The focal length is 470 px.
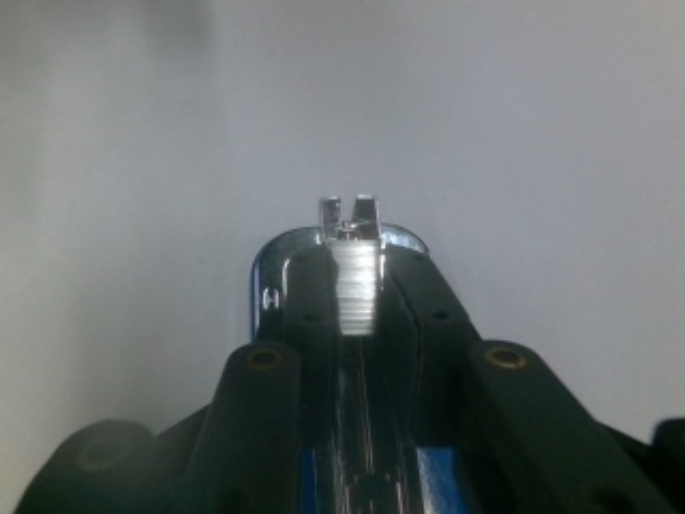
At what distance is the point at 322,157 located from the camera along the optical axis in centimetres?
17.0

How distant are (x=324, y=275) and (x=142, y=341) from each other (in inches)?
3.17

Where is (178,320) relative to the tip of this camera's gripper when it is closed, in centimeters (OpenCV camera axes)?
(-5.3, 1.4, 3.1)

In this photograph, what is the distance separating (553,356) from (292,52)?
0.15 m

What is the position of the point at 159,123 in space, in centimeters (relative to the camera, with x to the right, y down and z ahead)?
(-7.0, -5.1, 17.3)

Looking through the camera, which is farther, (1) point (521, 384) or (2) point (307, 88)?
(2) point (307, 88)

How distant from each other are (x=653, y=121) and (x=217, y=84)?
0.17m

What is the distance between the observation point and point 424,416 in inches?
3.08

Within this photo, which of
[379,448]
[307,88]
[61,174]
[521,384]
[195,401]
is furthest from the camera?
[307,88]

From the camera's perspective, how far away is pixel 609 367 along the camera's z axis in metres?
0.14

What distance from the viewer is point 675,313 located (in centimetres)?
15.3

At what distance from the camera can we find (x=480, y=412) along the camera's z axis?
0.07 m

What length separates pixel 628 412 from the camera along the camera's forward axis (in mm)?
140

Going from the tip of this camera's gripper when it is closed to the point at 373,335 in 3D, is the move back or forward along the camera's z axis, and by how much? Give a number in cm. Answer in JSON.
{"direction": "back", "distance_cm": 2.1}

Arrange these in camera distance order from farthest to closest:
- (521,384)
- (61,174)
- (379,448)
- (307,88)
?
(307,88)
(61,174)
(379,448)
(521,384)

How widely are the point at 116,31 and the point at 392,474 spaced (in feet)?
0.66

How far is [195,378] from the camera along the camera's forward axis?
0.450ft

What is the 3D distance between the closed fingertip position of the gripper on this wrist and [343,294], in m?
0.02

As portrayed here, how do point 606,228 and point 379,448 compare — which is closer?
point 379,448

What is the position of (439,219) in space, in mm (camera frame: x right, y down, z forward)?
(33, -13, 162)

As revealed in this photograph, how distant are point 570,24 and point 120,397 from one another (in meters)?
0.23

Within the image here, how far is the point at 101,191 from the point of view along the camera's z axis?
0.16 meters

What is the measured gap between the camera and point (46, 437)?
0.13 meters

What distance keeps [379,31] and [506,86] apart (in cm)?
5.7

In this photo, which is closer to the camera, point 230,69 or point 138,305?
point 138,305

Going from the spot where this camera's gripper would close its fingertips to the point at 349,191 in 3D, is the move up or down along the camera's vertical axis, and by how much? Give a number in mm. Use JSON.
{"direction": "up", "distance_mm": 29}

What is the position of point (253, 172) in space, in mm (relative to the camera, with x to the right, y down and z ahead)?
(-32, -31, 166)
